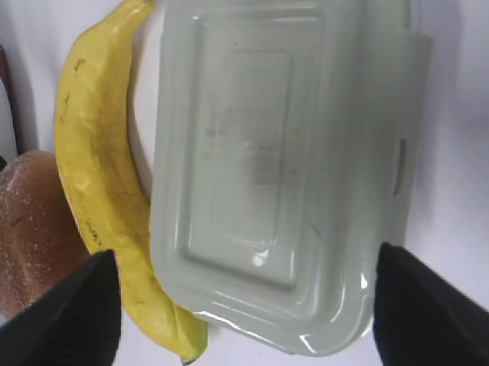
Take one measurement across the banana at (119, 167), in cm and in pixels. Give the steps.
True size ≈ 16.3 cm
Edge pixels: (96, 25), (146, 334)
Apparent size = sqrt((146 - 96)^2 + (334 - 25)^2) = 313 px
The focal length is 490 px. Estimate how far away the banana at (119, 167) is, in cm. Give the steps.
Distance = focal length * true size / apparent size = 490 * 16.3 / 313 = 25.5 cm
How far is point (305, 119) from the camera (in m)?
0.160
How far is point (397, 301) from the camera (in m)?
0.103
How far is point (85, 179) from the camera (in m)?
0.261
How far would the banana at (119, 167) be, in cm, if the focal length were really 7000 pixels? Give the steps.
Distance = focal length * true size / apparent size = 7000 * 16.3 / 313 = 364.5 cm
